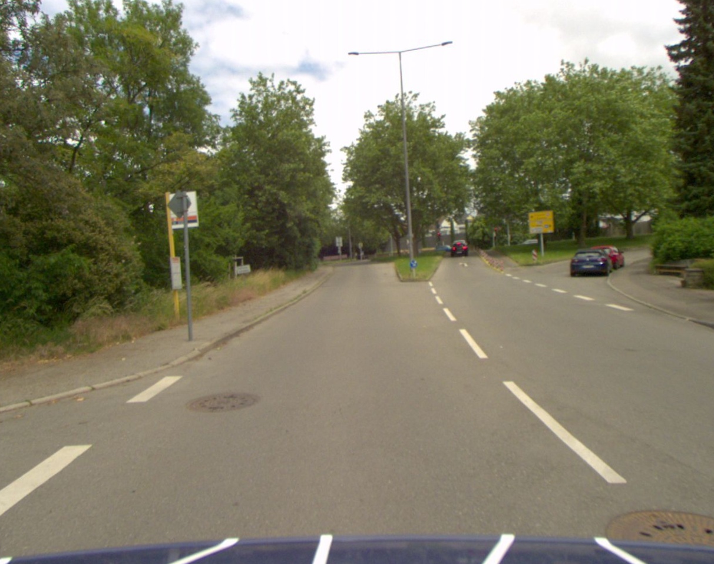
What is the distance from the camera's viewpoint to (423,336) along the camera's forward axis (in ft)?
35.8

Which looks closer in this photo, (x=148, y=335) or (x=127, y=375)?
(x=127, y=375)

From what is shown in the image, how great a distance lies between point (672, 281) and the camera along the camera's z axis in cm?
2154

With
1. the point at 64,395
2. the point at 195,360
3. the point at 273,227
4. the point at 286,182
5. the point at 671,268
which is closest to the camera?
the point at 64,395

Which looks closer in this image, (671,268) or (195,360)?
(195,360)

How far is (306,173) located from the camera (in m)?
32.6

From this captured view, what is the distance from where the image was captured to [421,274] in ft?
103

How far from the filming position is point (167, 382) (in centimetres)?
791

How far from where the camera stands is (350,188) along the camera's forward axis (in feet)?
227

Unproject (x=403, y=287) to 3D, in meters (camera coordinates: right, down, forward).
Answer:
(2.13, 0.22, 26.09)

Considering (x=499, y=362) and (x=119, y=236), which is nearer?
(x=499, y=362)

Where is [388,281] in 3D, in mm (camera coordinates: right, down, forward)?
(1675, -34, 30228)

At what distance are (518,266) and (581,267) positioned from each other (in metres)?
12.3

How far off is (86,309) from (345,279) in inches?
912

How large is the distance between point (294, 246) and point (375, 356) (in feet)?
92.9

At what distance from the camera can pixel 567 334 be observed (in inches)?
430

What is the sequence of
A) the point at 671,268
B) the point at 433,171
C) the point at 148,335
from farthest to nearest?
the point at 433,171
the point at 671,268
the point at 148,335

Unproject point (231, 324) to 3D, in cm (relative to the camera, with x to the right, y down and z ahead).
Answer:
(-340, 113, 1420)

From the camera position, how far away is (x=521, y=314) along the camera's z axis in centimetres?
1427

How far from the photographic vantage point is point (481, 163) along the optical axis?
5864cm

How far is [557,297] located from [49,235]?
50.9 feet

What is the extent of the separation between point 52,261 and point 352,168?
172 ft

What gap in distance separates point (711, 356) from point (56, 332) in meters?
11.8
